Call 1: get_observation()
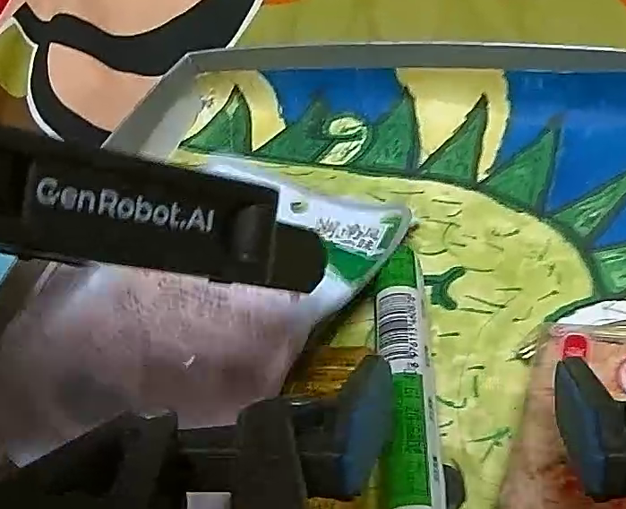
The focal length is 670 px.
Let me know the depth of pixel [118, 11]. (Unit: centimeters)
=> 38.9 cm.
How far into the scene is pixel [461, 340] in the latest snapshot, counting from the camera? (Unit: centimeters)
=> 22.4 cm.
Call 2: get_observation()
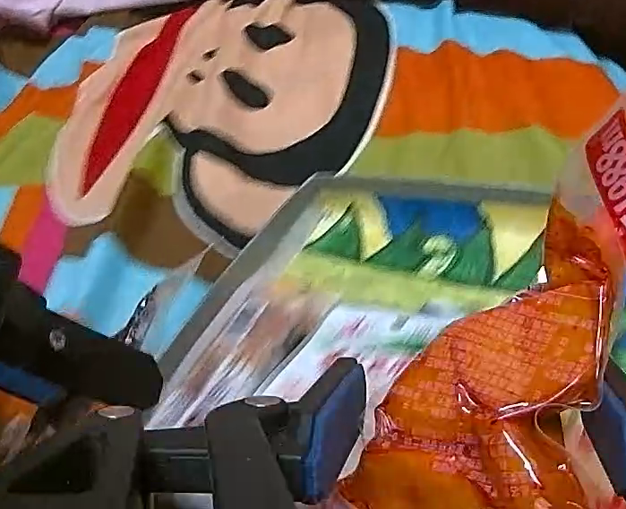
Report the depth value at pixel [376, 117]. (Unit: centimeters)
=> 49.5 cm.
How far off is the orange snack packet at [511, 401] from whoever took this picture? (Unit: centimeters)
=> 11.7 cm.
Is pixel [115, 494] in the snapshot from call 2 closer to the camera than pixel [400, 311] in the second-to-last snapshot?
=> Yes.
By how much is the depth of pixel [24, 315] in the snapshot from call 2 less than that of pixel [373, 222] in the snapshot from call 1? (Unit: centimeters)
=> 10.1 cm.
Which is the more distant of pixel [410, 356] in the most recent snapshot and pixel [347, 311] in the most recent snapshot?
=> Pixel [347, 311] in the most recent snapshot.
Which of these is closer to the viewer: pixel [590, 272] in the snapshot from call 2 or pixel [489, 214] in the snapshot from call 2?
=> Pixel [590, 272] in the snapshot from call 2.
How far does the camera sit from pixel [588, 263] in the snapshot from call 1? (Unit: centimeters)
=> 23.2 cm.
